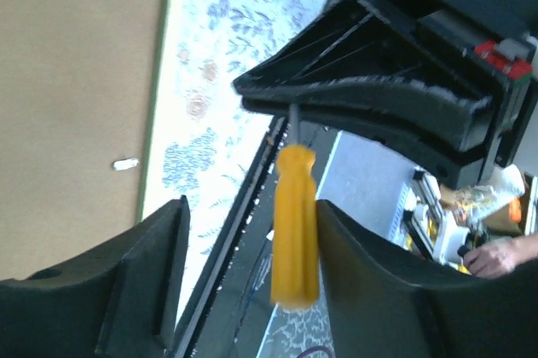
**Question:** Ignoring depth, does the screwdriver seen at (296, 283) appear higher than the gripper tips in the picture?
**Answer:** No

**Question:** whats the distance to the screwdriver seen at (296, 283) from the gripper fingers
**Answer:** About 3.8 cm

